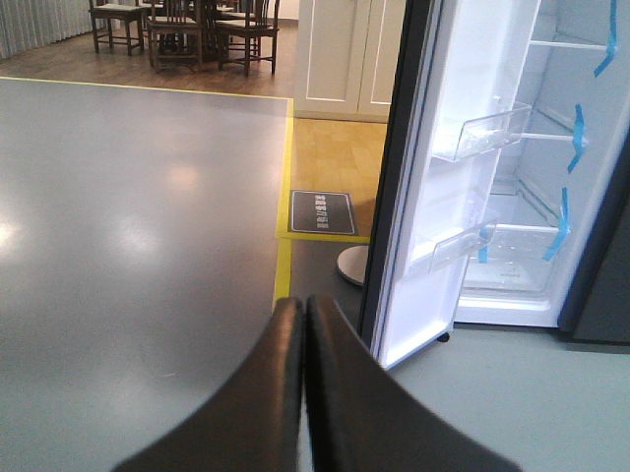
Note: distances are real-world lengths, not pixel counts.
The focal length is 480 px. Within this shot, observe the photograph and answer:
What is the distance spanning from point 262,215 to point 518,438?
133.2 centimetres

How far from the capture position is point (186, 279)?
1.717 meters

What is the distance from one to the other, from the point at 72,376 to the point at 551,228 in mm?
1414

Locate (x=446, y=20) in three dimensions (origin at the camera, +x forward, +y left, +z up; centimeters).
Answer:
(87.4, -25.5, 34.9)

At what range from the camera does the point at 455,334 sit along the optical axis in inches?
60.51

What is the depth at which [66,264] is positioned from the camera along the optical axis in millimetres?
1769

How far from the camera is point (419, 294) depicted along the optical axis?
1268 millimetres

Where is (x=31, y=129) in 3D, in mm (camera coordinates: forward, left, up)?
(3076, 1697, 540)

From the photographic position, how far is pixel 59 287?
5.373 ft

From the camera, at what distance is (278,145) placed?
308.1 cm

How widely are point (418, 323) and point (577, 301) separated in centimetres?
52.1

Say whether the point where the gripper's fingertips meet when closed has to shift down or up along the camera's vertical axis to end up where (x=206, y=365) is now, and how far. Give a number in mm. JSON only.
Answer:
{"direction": "down", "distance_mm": 386}

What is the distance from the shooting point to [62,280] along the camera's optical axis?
1.673 m

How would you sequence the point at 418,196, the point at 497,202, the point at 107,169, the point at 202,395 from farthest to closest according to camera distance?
1. the point at 107,169
2. the point at 497,202
3. the point at 202,395
4. the point at 418,196

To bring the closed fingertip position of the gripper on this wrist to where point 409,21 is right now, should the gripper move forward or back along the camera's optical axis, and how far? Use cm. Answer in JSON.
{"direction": "forward", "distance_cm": 79.5}

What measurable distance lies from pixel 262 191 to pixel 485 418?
149.8cm

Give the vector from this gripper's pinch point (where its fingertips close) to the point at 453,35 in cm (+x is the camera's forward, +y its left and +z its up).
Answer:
(76.1, -27.0, 35.4)

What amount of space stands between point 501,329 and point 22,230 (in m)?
1.823

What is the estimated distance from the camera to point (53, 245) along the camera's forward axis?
187.7 cm

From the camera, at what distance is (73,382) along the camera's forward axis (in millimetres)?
1283

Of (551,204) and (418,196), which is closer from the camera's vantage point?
(418,196)

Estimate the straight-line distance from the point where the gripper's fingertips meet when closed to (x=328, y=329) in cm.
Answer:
2.4

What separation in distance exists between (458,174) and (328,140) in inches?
84.97

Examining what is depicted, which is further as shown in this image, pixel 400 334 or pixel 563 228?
pixel 563 228

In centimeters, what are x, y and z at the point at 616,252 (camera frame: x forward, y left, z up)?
(134.9, -86.2, -10.1)

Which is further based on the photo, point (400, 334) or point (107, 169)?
point (107, 169)

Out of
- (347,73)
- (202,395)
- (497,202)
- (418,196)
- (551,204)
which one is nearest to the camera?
(418,196)
